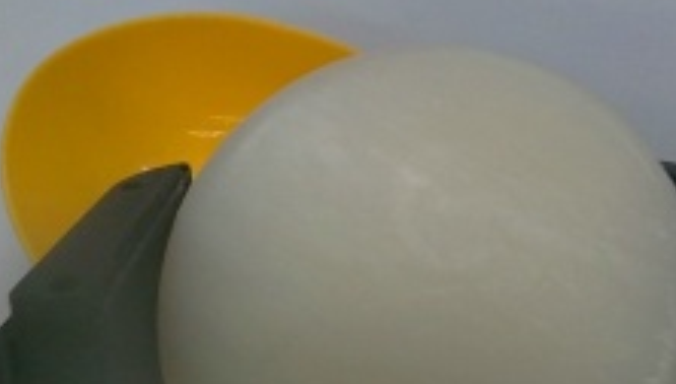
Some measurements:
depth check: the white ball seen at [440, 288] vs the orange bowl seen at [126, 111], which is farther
orange bowl
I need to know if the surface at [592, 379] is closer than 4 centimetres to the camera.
no
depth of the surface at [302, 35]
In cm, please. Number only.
14.5
